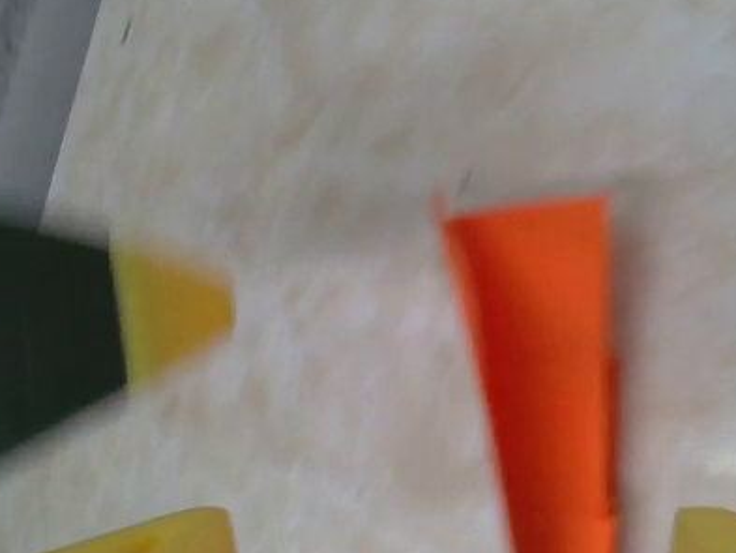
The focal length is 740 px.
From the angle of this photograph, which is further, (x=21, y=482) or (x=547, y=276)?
(x=21, y=482)

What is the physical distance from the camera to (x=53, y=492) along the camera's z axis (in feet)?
1.663

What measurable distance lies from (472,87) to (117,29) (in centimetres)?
42.4

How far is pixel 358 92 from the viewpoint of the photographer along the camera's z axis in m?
0.385

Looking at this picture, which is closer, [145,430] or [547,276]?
[547,276]

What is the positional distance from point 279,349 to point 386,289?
7.4cm

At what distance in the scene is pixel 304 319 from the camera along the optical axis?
370 millimetres

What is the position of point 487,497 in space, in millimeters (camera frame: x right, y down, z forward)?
(45, 82, 270)

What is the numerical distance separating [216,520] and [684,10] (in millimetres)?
253

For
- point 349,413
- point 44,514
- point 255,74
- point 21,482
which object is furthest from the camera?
point 21,482

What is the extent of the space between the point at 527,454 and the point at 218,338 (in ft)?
0.431

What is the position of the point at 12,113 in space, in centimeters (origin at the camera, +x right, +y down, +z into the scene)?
(-31.1, -14.4, 68.0)

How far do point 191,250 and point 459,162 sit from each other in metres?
0.204

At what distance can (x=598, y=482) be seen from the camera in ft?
0.774

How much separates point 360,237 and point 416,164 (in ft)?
0.146

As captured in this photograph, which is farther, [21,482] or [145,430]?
[21,482]

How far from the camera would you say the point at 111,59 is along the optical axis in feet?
2.067

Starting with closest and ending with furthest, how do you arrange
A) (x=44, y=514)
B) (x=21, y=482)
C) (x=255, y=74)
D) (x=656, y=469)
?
(x=656, y=469) < (x=255, y=74) < (x=44, y=514) < (x=21, y=482)

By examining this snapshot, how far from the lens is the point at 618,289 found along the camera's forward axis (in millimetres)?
253

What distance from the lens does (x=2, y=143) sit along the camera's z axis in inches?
26.67

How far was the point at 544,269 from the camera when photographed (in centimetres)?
25.7

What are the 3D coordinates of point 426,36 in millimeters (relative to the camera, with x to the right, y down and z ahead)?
(29, -118, 359)

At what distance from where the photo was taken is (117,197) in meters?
0.552
